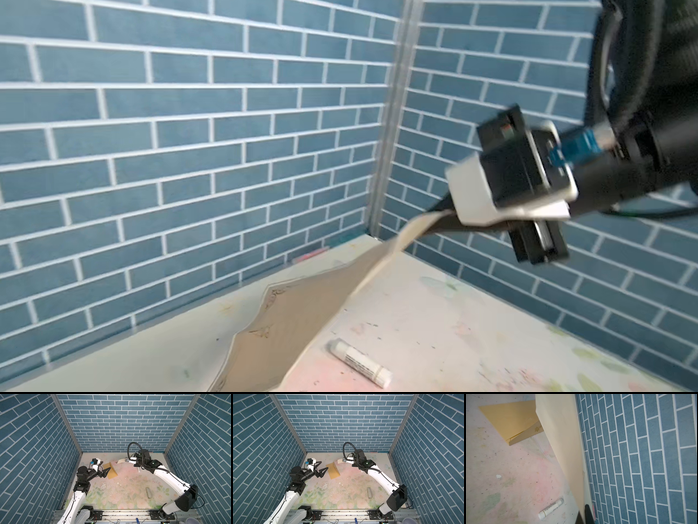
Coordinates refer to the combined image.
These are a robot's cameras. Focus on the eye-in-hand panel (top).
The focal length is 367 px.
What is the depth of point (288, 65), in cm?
63.5
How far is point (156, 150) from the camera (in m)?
0.532
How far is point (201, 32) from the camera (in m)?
0.512
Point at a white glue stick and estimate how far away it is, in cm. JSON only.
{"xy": [360, 362], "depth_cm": 55.2}
